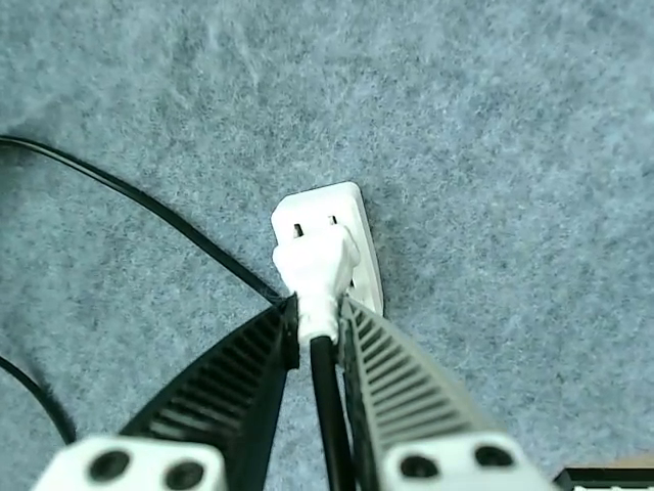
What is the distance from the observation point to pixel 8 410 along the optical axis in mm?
199

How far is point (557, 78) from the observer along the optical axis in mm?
135

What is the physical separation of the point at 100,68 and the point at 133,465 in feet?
0.381

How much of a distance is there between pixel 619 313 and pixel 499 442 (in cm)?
12.2

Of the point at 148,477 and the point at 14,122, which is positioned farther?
the point at 14,122

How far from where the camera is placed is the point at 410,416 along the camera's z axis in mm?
86

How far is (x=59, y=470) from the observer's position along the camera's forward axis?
7.0cm

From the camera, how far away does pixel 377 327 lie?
114mm

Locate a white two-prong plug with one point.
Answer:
(315, 264)

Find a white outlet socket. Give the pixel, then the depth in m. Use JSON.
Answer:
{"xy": [360, 232], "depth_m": 0.144}

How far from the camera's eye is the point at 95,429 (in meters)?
0.201

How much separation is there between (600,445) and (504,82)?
16.0 cm

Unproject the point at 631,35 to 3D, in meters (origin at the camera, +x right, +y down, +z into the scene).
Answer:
(0.086, -0.060, 0.130)

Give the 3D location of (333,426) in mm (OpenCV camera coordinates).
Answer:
(2, 41, 106)

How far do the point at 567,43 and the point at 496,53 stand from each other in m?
0.020

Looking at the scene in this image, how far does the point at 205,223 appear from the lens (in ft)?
0.520

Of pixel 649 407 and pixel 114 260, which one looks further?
pixel 649 407

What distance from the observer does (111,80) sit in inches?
5.50

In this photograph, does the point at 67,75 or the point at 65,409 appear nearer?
the point at 67,75
